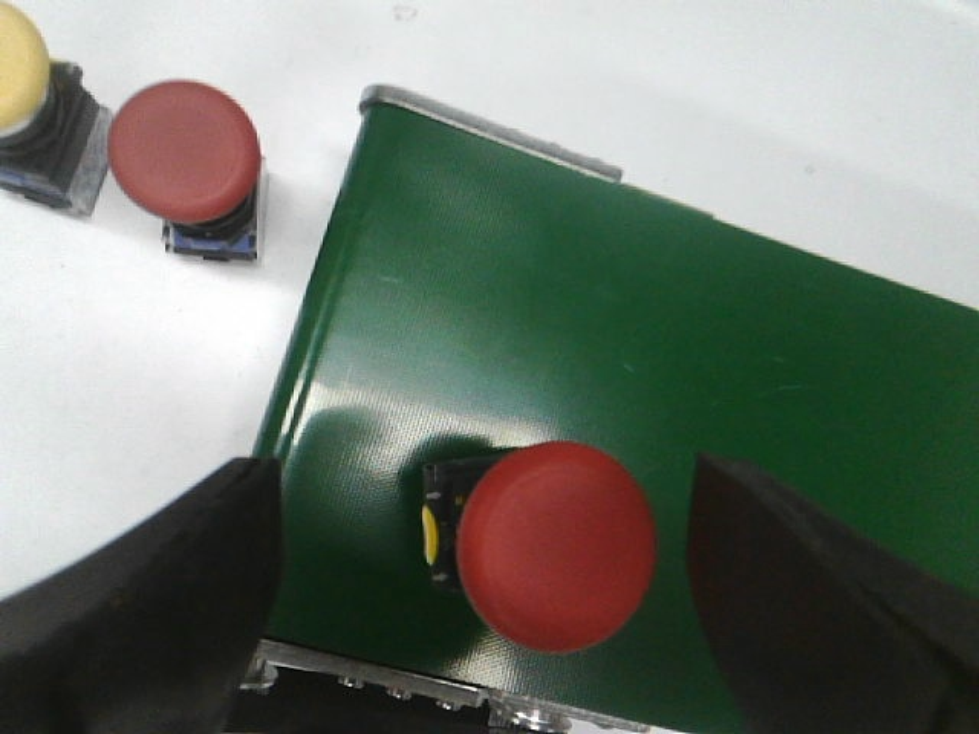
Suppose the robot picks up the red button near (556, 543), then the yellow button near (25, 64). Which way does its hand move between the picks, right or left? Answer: Left
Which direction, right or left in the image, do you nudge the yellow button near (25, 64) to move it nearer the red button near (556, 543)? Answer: Right
